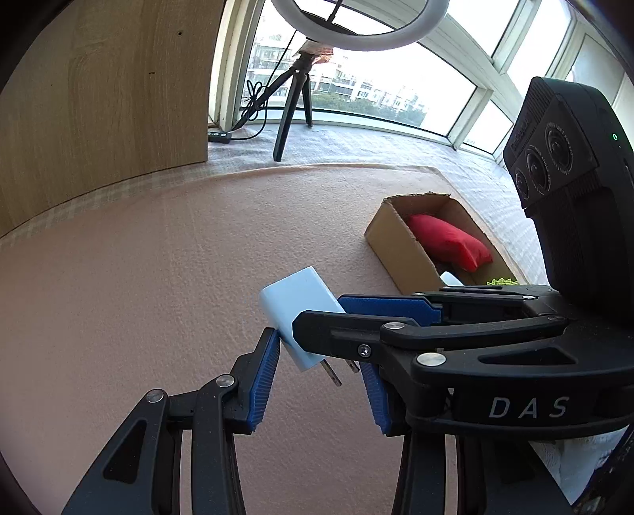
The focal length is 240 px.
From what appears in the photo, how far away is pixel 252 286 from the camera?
0.745 ft

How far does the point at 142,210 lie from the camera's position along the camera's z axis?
9.25 inches

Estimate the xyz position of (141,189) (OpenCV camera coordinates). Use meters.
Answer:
(-0.241, -0.110, 0.254)

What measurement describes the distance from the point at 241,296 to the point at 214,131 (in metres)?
0.344

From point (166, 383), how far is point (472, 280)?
1.351 ft

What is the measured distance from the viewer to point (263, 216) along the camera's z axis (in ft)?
0.922

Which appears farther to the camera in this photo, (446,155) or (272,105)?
(446,155)

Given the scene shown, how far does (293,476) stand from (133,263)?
247mm

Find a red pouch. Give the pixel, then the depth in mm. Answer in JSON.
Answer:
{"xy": [448, 242], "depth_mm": 265}

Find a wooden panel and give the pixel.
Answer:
(99, 99)

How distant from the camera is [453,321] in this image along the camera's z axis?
11.1 cm

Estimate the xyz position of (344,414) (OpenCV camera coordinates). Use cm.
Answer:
(2.2, 12.3, 18.2)

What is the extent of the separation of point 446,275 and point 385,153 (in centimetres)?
38.6

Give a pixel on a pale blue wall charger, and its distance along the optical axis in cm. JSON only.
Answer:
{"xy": [295, 305], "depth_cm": 11.2}

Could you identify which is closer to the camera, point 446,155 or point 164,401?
point 164,401

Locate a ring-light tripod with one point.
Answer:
(293, 103)

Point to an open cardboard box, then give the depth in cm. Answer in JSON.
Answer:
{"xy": [396, 254], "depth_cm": 26.1}

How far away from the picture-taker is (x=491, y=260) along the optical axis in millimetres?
300

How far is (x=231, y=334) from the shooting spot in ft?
0.641

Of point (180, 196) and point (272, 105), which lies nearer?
point (180, 196)

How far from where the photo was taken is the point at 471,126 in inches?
28.45

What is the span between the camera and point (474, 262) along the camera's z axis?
0.792ft
